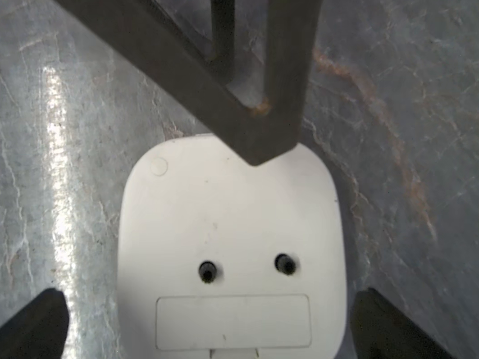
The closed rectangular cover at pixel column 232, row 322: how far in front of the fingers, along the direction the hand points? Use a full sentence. The forward distance from the fingertips along the tool axis to the closed rectangular cover is 0.8 cm.
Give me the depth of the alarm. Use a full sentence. The range from the camera to the alarm is 11.6 cm.
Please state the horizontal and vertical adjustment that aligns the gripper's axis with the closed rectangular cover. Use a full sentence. Aiming the tool tip at the closed rectangular cover without moving forward requires 0.9 cm to the right and 1.9 cm down.
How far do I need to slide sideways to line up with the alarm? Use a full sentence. I need to move sideways to line up with the alarm, and the move is 0.9 cm to the right.
